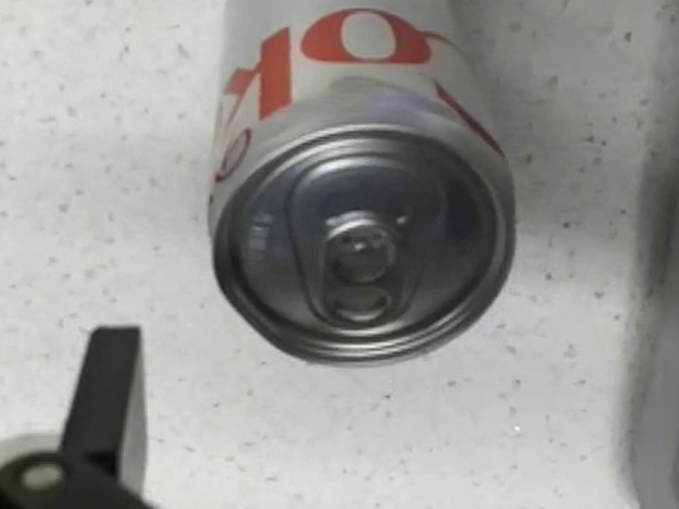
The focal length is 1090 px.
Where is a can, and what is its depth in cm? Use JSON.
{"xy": [358, 176], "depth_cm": 18.7}
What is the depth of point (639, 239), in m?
0.320
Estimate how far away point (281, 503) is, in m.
0.397
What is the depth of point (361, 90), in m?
0.186
